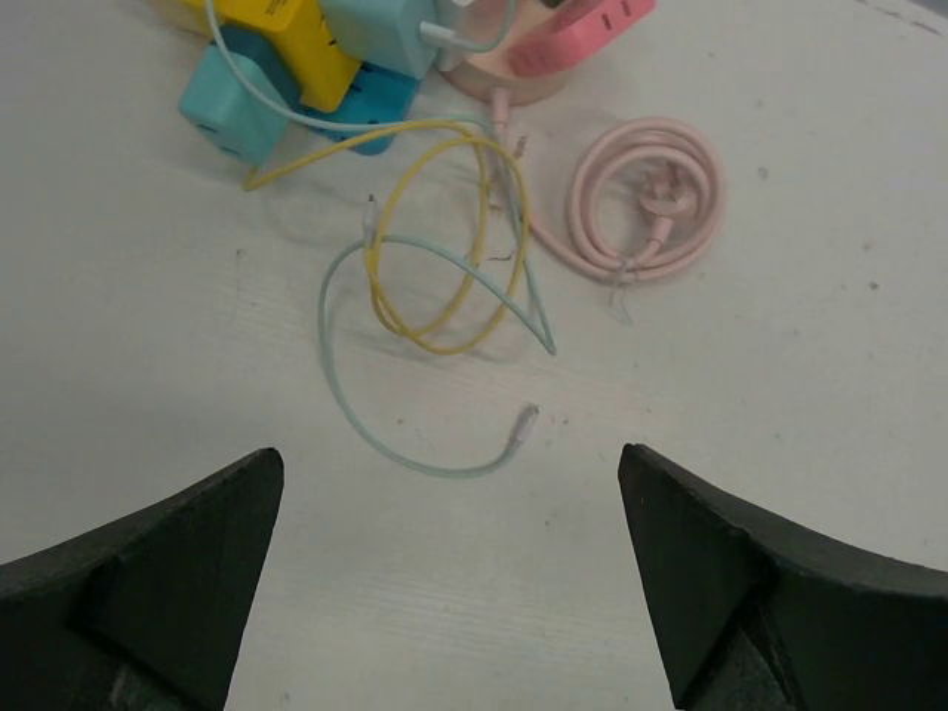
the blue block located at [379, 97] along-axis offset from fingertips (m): 0.229
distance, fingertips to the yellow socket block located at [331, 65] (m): 0.220
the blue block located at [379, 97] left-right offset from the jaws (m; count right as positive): -0.046
